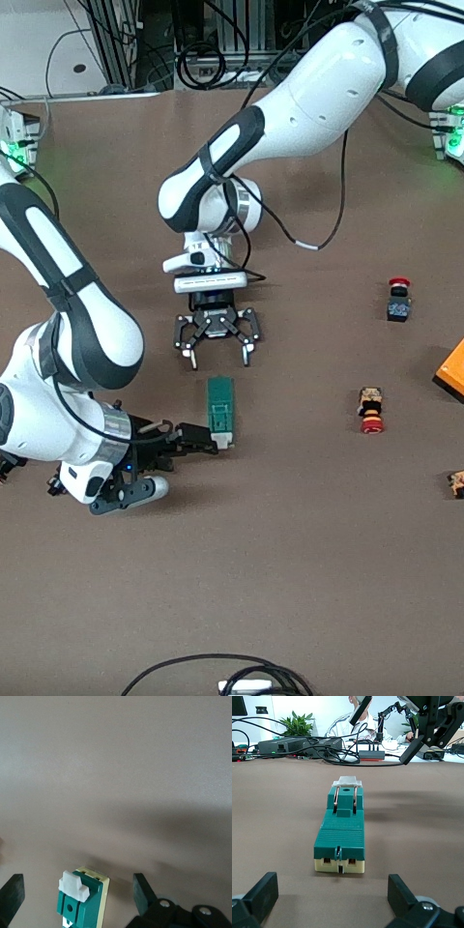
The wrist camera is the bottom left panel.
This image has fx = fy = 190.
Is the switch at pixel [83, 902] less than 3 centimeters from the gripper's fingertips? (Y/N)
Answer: N.
